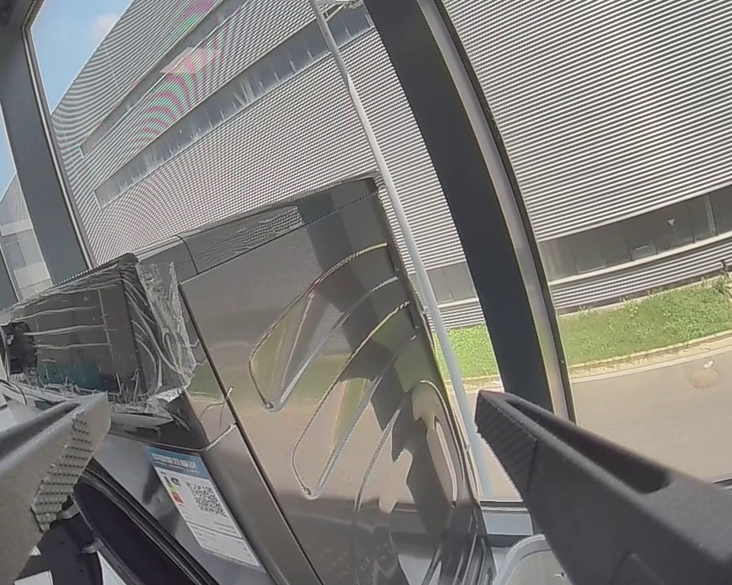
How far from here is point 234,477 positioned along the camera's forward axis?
0.242 m

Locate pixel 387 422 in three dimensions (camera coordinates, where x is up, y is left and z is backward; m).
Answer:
(-0.133, -0.023, -0.409)

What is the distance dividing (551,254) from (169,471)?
0.565 meters

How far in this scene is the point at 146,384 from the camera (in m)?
0.210

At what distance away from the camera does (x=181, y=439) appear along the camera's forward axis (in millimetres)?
224

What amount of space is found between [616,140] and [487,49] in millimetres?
224

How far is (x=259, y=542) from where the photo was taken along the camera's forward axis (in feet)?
0.851

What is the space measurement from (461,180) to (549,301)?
27.1 centimetres

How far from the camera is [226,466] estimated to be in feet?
0.779

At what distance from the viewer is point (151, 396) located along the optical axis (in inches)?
8.34

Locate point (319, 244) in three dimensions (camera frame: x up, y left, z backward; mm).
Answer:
(41, 40, -342)

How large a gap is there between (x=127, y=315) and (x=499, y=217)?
0.411 meters

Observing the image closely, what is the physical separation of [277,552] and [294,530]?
0.022 metres

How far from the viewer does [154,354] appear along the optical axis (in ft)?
0.688

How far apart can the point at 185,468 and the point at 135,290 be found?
0.122 meters

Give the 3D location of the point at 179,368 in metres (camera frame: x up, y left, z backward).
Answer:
(-0.048, 0.107, -0.218)

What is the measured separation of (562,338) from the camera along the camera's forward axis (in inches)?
25.07

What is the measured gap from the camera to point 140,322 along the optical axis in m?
0.206
